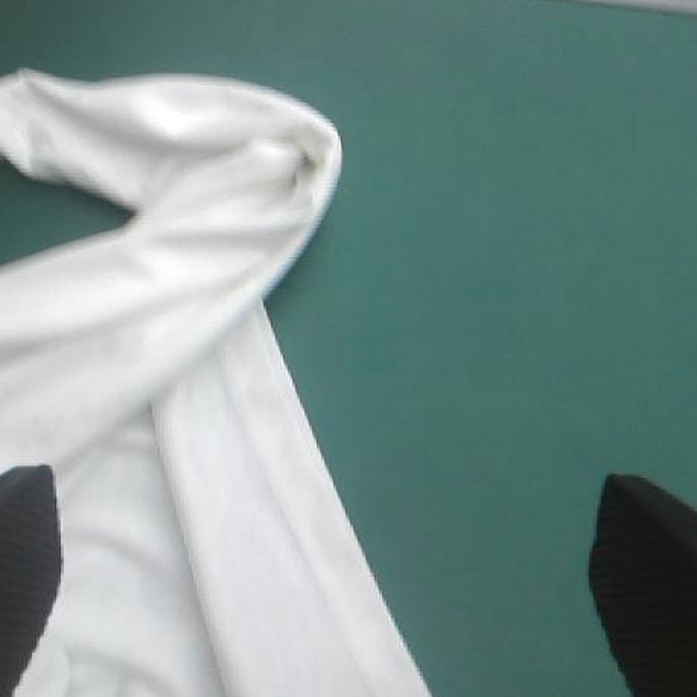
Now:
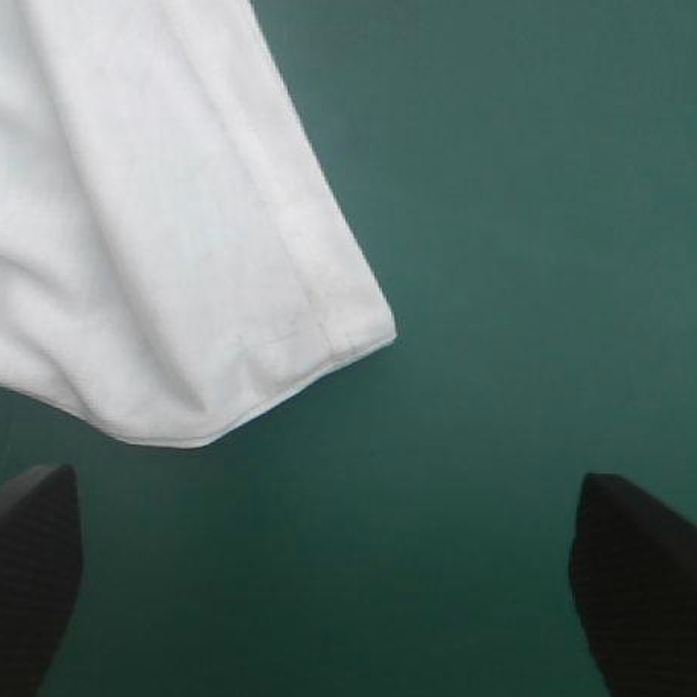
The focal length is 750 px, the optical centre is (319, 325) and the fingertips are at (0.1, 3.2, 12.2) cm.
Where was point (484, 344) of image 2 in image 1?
out of view
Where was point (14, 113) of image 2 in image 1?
[151, 557]
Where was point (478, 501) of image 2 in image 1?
out of view
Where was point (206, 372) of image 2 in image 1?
out of view
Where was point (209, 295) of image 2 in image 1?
out of view
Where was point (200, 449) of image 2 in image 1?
out of view
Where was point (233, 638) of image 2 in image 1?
out of view
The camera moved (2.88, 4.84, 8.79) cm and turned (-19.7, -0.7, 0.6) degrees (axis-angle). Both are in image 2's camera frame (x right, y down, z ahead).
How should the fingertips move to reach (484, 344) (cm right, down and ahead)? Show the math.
In image 1: out of view, so can't triangulate
Estimated depth ≈ 25.1 cm
Right of the camera = (x - centre x) * depth / focal length = (484 - 319) * 25.1 / 750 = 5.5 cm
Down from the camera = (y - centre y) * depth / focal length = (344 - 325) * 25.1 / 750 = 0.6 cm
From the fingertips = (right, down, depth) - fingertips = (5.5, 0.6, 25.1) - (0.1, 3.2, 12.2) = (5.4, -2.6, 12.9) cm
Between the fingers? no
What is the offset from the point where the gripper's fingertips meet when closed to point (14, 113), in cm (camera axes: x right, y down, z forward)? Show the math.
In image 1: (151, 557)
Lens distortion: small
Without the rotation = (151, 557) rotated by (19.7, 0.7, -0.6) degrees = (169, 293)
Shift in y = 293 - 113 = 180 px
Pixels from centre = 293 - 325 = -32 px
Depth = (focal length * move down - pixels from centre * move ahead) / shift = (750 * 4.84 - (-32) * 8.79) / 180 = (3630 - (-281.28)) / 180 = 3911.28 / 180 = 21.7 cm
Right of the camera = (x - centre x) * depth / focal length = (14 - 319) * 21.7 / 750 = -8.8 cm
Down from the camera = (y - centre y) * depth / focal length = (113 - 325) * 21.7 / 750 = -6.1 cm
From the fingertips = (right, down, depth) - fingertips = (-8.8, -6.1, 21.7) - (0.1, 3.2, 12.2) = (-8.9, -9.3, 9.5) cm
Between the fingers? no
